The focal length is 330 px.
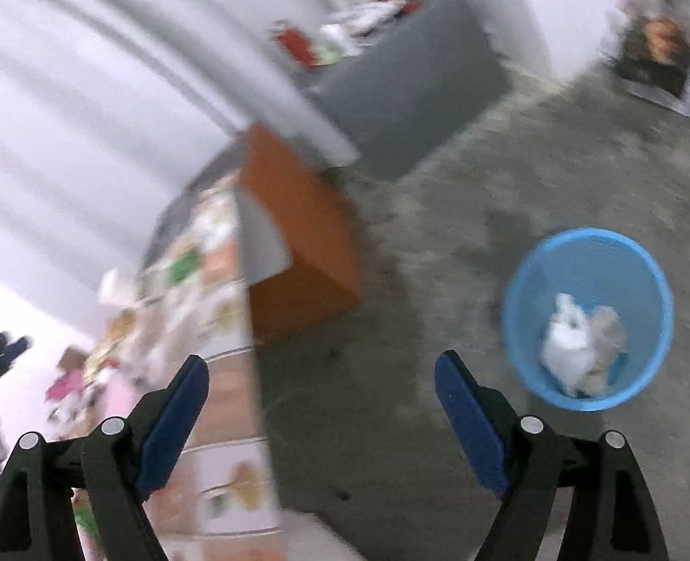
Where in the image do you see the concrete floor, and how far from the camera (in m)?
(430,251), 0.831 m

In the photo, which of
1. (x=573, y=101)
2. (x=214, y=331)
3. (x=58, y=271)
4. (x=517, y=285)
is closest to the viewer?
(x=214, y=331)

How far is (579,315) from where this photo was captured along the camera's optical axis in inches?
19.59

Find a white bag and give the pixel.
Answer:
(563, 341)

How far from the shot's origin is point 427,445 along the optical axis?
0.606 metres

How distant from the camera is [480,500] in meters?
0.484

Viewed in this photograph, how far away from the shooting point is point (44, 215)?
98.0cm

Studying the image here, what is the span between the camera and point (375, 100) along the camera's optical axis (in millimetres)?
807

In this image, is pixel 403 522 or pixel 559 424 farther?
pixel 403 522

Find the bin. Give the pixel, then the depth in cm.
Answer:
[591, 318], 48.4 cm

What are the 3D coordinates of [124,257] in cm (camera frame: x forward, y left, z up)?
(126.7, 99.9, 10.1)

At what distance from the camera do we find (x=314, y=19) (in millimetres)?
855

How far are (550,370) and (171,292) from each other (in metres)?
0.672

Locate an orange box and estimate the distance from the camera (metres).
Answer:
(301, 234), 0.765 metres

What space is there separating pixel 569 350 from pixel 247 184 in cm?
71.8

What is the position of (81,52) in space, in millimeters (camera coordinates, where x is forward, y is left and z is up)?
(592, 804, 717)

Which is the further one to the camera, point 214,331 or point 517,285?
point 517,285

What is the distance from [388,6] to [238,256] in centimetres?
81.6

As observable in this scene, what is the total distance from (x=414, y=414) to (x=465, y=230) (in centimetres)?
45.6

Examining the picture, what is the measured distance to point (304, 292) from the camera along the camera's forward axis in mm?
820

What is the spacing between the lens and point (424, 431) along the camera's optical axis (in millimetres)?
626
